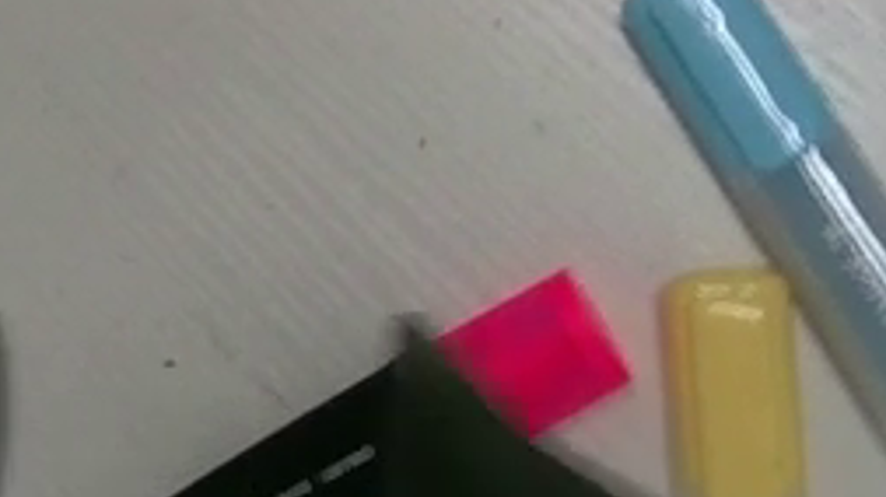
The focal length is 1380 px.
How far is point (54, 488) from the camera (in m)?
0.313
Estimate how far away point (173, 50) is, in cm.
30.9
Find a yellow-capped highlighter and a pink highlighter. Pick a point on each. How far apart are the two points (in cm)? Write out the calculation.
Yellow-capped highlighter: at (726, 320), depth: about 26.1 cm
Pink highlighter: at (541, 355), depth: about 26.8 cm
Offset across the image: about 3.5 cm
Depth offset = 26.8 - 26.1 = 0.7 cm
Straight-line distance = sqrt(offset across the image^2 + depth offset^2) = sqrt(3.5^2 + 0.7^2) = 3.6 cm
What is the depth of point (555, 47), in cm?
28.5
